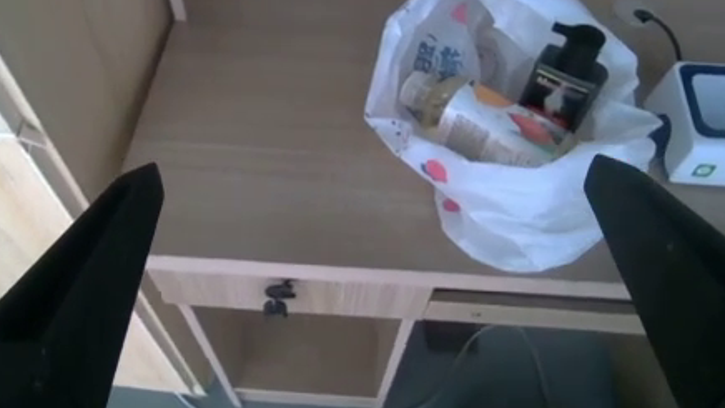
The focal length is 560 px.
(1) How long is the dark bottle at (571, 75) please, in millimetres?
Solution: ~89 millimetres.
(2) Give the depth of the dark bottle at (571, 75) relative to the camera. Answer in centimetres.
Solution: ~50 centimetres.
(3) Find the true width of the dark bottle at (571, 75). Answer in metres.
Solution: ~0.06 metres.
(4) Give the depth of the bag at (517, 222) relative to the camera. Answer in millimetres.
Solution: ~450 millimetres.
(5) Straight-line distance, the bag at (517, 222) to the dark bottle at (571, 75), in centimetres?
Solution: ~15 centimetres.
